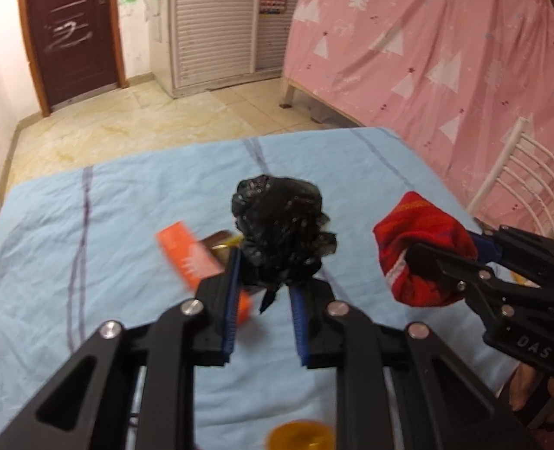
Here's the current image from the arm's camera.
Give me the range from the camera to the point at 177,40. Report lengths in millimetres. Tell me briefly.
That's 1515 mm.
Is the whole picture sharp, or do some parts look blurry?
Some parts look blurry, such as the orange object lying behind the gripper jaws.
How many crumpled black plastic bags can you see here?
There is one crumpled black plastic bag.
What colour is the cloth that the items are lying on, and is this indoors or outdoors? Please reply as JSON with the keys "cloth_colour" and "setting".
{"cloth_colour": "light blue", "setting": "indoors"}
